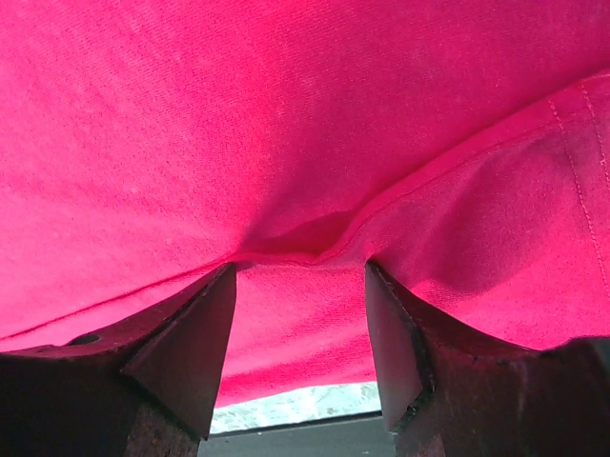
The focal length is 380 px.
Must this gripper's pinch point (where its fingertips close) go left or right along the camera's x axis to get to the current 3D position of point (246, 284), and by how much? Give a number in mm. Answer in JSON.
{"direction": "left", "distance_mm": 24}

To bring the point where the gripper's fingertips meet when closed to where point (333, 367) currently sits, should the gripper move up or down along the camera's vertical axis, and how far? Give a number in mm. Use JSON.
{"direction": "down", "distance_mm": 55}

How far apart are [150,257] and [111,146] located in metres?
0.055

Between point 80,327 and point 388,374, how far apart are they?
0.623 ft

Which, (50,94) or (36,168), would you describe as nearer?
(50,94)

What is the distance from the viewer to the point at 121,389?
6.2 cm

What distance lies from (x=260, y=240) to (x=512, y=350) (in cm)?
10.1

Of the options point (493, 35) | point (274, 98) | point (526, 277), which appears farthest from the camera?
point (526, 277)

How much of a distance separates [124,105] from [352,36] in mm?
77

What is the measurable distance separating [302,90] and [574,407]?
9.6cm

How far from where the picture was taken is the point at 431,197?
11.9 centimetres

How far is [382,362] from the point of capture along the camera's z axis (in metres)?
0.111

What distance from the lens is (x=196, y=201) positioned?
0.140 meters

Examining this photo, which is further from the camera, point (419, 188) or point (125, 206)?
point (125, 206)

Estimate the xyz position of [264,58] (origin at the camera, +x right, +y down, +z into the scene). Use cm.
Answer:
(-1.3, -4.7, 10.4)

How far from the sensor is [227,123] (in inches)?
4.71

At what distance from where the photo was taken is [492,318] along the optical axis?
151mm

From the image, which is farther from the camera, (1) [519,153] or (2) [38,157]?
(2) [38,157]

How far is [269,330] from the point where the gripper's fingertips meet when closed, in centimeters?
5.0

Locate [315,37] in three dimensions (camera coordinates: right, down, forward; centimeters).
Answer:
(0.1, -4.9, 9.7)

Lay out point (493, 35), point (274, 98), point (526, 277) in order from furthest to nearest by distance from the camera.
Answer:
point (526, 277), point (274, 98), point (493, 35)

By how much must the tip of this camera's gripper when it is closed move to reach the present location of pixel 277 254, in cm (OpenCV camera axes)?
(-0.9, -0.7, 0.1)

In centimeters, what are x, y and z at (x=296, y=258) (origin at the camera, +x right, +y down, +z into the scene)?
(-0.6, 1.3, 14.8)

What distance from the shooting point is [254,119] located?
11.6cm

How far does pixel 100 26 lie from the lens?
0.346 feet

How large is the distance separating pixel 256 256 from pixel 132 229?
55 mm

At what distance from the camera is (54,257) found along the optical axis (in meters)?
0.180
